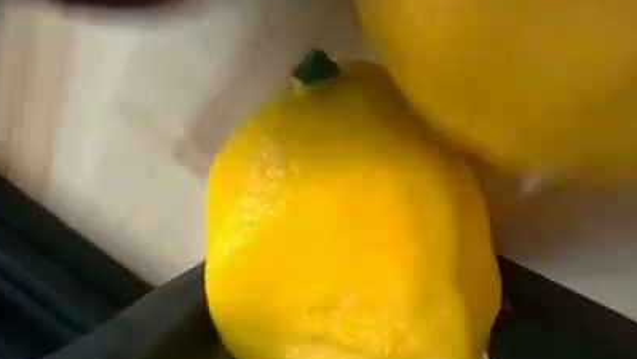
distance camera to the lemon seen at x=350, y=252 = 6.6 cm.
the point at x=27, y=262-the point at x=482, y=268 closer to camera = The point at x=482, y=268.
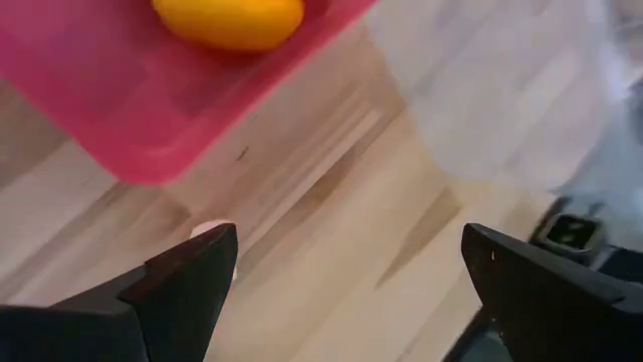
distance camera to the point at x=527, y=309 = 7.8 cm.
the point at x=367, y=313-the point at x=48, y=210 closer to camera = The point at x=48, y=210.
